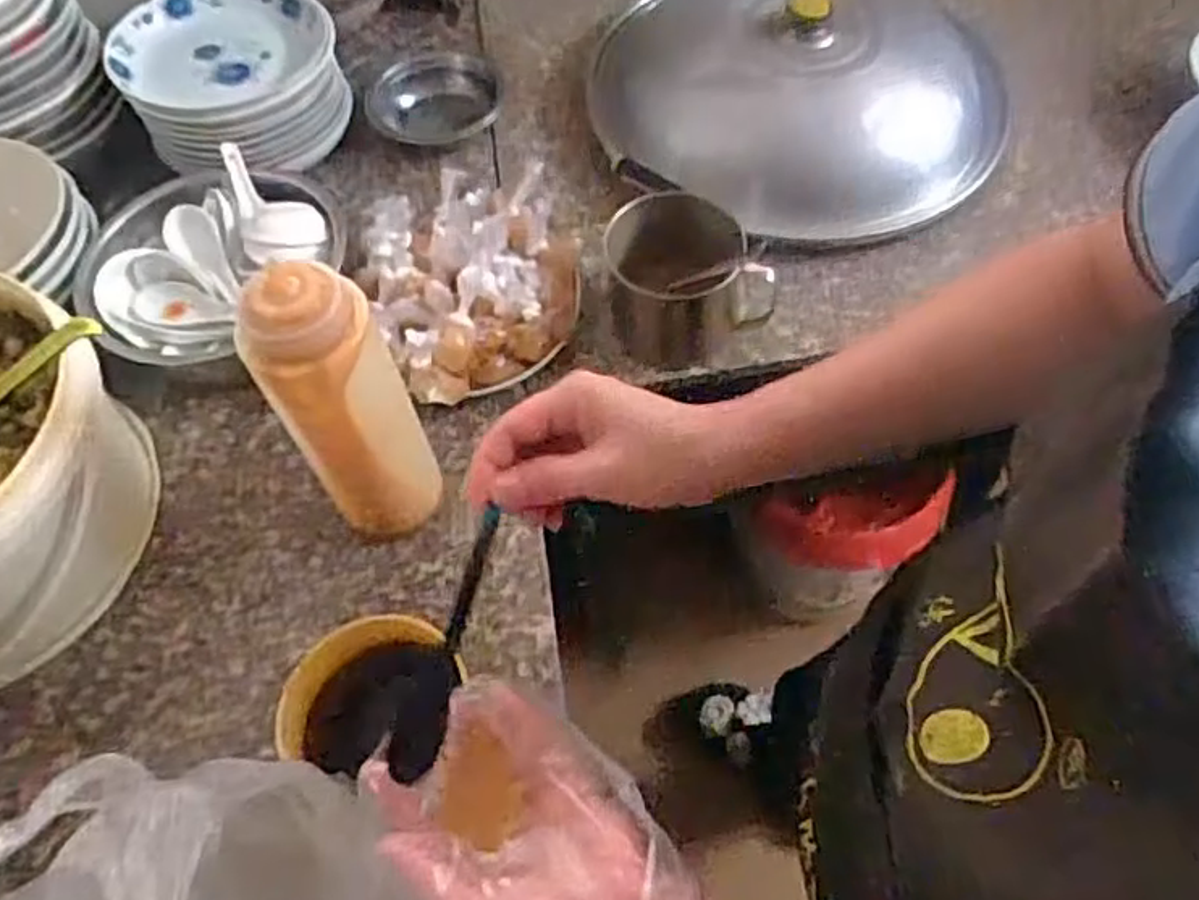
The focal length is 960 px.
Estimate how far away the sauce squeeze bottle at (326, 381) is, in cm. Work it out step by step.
Edge pixels: (266, 267), (418, 529)
Real size ≈ 18.2 cm
Size in the image = √((418 − 266)² + (529 − 267)²) = 303 px
Depth = focal length × real size ÷ size in the image = 960 × 18.2 ÷ 303 = 57.7 cm
